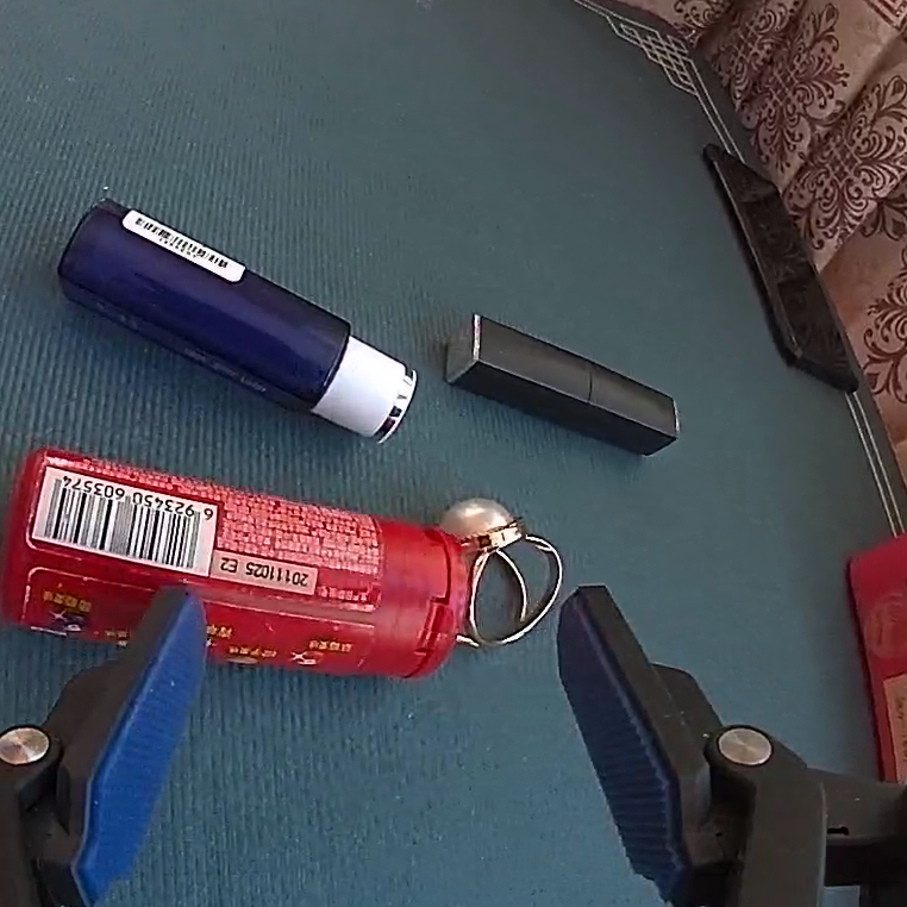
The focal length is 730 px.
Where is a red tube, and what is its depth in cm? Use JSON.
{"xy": [325, 588], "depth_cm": 13.4}
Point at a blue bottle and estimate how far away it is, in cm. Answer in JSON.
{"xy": [126, 266], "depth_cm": 15.1}
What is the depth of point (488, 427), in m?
0.214
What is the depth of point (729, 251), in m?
0.361
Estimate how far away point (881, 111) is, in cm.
35.7
